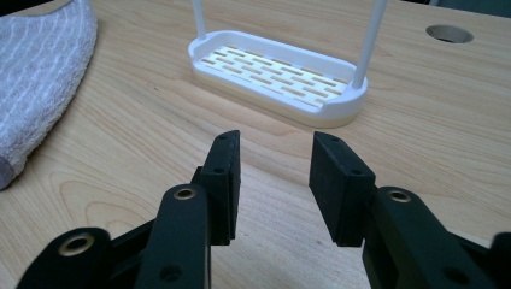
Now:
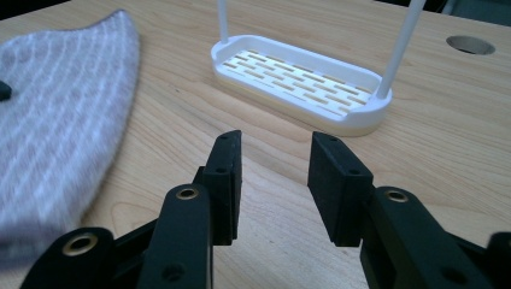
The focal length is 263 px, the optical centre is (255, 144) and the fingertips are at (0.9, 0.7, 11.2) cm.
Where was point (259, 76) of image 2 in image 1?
[238, 71]
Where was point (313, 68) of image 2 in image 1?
[292, 61]
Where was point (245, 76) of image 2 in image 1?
[223, 72]
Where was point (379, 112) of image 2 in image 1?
[355, 102]
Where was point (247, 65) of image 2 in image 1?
[226, 61]
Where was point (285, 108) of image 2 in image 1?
[262, 103]
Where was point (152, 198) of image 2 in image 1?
[127, 196]
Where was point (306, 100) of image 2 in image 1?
[283, 93]
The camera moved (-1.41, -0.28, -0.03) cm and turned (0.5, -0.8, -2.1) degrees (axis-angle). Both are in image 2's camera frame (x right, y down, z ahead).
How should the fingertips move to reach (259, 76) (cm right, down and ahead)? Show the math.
Same point in image 1: (238, 71)
Lens distortion: small
Without the rotation = (238, 71) rotated by (-0.5, 0.8, 2.1) degrees = (244, 73)
Shift in x = 244 - 259 = -15 px
Pixels from centre = 244 - 255 = -11 px
Depth = (focal length * move right - pixels from centre * move ahead) / shift = (263 * (-1.41) - (-11) * (-0.03)) / (-15) = (-370.83 - 0.33) / (-15) = -371.16 / (-15) = 24.7 cm
Right of the camera = (x - centre x) * depth / focal length = (259 - 255) * 24.7 / 263 = 0.4 cm
Down from the camera = (y - centre y) * depth / focal length = (76 - 144) * 24.7 / 263 = -6.4 cm
Offset = (right, down, depth) - fingertips = (0.4, -6.4, 24.7) - (0.9, 0.7, 11.2) = (-0.5, -7.1, 13.5) cm
If I closed now, would that point be between the fingertips? no
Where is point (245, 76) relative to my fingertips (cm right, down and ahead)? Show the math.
Same point in image 1: (223, 72)
Lens distortion: small
Without the rotation = (223, 72) rotated by (-0.5, 0.8, 2.1) degrees = (229, 74)
Shift in x = 229 - 245 = -16 px
Pixels from centre = 229 - 255 = -26 px
Depth = (focal length * move right - pixels from centre * move ahead) / shift = (263 * (-1.41) - (-26) * (-0.03)) / (-16) = (-370.83 - 0.78) / (-16) = -371.61 / (-16) = 23.2 cm
Right of the camera = (x - centre x) * depth / focal length = (245 - 255) * 23.2 / 263 = -0.9 cm
Down from the camera = (y - centre y) * depth / focal length = (76 - 144) * 23.2 / 263 = -6.0 cm
Offset = (right, down, depth) - fingertips = (-0.9, -6.0, 23.2) - (0.9, 0.7, 11.2) = (-1.8, -6.7, 12.0) cm
If I closed now, would that point be between the fingertips? no
